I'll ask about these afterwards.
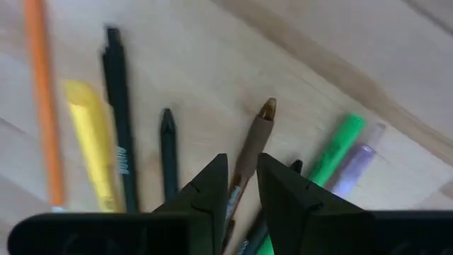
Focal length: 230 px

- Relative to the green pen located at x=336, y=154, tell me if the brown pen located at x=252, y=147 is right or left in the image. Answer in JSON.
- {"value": "left"}
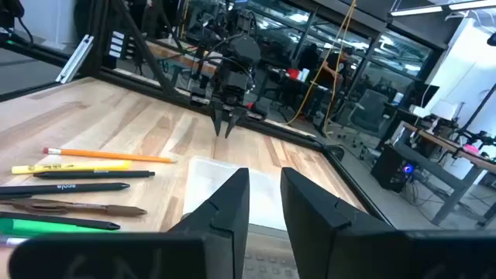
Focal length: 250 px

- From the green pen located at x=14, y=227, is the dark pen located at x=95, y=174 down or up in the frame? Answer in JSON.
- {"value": "up"}
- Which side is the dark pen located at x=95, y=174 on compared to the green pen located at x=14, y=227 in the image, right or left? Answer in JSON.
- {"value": "right"}
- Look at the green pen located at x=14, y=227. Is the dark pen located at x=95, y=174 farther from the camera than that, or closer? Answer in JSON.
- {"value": "farther"}
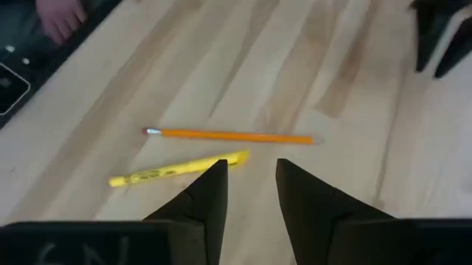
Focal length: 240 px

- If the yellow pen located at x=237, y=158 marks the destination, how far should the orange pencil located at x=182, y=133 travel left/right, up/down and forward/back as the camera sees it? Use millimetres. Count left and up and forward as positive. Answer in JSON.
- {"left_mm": -56, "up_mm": -25, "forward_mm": -8}
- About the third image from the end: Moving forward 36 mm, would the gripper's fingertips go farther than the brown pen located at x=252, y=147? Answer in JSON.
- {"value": true}
